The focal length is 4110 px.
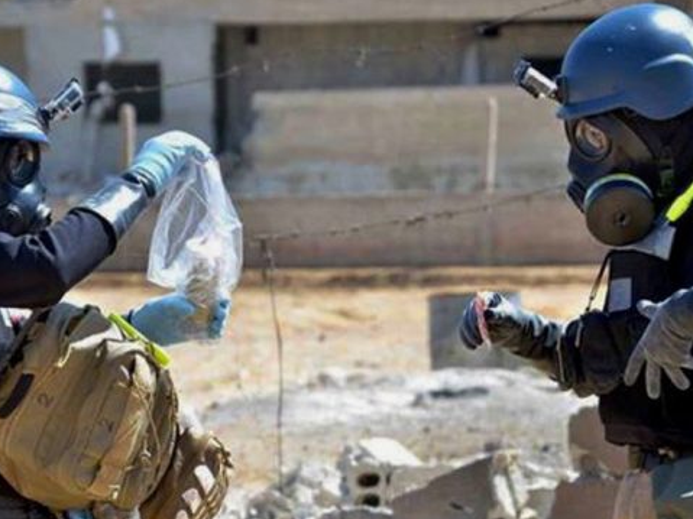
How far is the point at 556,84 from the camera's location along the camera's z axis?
874cm

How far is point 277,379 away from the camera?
93.2 feet

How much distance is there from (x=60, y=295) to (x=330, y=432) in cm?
1438

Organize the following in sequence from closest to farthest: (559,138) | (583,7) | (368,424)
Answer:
(368,424) < (583,7) < (559,138)

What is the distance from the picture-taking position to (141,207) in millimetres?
8133

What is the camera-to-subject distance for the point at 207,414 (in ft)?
77.8

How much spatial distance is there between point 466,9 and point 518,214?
11527 millimetres

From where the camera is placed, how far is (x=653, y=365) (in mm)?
7785

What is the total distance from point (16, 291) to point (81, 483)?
1.69 ft

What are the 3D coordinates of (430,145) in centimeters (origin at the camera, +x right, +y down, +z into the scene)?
(108, -148, 5312)

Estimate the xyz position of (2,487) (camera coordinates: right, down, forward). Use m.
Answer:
(-0.68, 0.45, 8.11)

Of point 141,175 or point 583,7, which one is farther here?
point 583,7

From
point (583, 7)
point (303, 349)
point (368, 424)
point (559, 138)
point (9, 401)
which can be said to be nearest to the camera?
point (9, 401)

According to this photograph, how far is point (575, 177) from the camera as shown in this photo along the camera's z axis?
855 centimetres

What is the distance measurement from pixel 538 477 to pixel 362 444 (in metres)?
0.88

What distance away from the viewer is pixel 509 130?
173 feet

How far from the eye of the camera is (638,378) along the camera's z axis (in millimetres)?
8360

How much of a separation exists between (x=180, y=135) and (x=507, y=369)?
16.9 meters

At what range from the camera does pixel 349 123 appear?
53.6 m

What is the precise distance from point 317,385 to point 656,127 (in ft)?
58.6

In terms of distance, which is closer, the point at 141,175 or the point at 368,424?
the point at 141,175

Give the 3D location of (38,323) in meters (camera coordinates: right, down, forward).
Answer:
(-0.61, 0.13, 8.11)

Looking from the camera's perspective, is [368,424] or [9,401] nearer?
[9,401]
